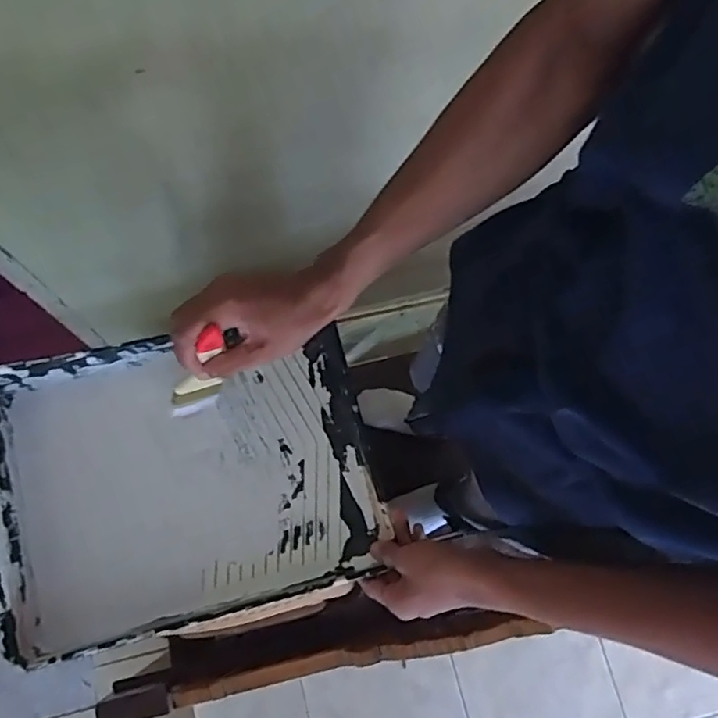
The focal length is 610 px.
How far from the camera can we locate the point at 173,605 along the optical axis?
0.564 m

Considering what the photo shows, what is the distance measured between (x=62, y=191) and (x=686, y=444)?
3.041ft

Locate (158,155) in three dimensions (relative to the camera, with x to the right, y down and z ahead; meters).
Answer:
(-0.303, -0.306, 0.921)

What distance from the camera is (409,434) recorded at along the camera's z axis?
134.0cm

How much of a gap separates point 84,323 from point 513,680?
1.378m

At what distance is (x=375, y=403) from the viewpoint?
4.430ft

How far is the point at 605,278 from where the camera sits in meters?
0.359

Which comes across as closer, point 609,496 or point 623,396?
point 623,396

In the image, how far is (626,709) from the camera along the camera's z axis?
151.1 cm

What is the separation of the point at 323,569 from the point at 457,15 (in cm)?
70.2

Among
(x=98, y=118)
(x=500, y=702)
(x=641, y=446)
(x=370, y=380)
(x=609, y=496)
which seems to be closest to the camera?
(x=641, y=446)

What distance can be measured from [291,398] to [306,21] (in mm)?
474

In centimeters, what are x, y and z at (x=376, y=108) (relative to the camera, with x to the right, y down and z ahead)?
(2.4, -37.2, 93.0)

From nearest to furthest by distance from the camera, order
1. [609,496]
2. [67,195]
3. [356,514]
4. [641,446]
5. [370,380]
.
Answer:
[641,446] → [609,496] → [356,514] → [67,195] → [370,380]

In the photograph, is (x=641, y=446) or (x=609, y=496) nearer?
(x=641, y=446)

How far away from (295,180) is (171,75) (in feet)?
1.024

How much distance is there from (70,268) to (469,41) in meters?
0.787

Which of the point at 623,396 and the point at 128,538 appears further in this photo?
the point at 128,538

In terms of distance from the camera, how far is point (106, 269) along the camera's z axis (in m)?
1.164

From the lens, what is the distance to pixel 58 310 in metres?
1.268

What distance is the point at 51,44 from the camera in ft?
2.268

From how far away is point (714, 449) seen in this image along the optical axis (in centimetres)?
30.1

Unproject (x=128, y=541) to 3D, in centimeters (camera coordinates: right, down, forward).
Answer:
(-23.6, 18.7, 60.0)
